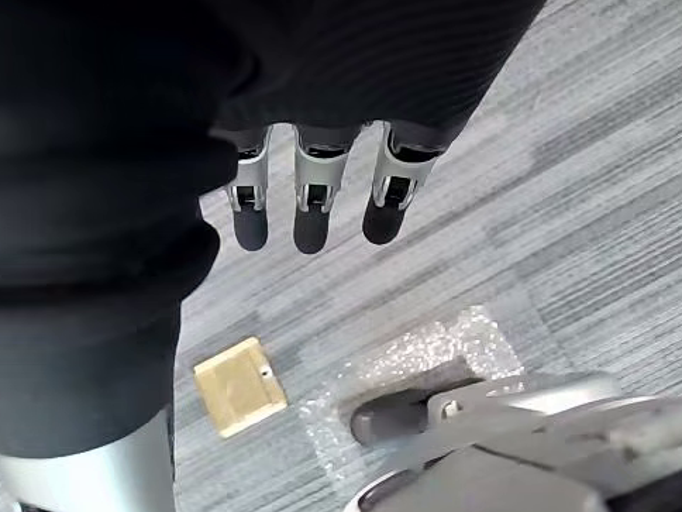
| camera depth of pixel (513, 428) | 22.4 cm |
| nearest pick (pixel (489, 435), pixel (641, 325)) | Pixel (489, 435) |
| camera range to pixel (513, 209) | 59.5 cm |
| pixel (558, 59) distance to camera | 62.4 cm |
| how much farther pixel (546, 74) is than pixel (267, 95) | 55.4 cm |
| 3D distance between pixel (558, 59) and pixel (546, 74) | 2.5 cm |
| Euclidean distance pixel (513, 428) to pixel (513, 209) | 42.3 cm |
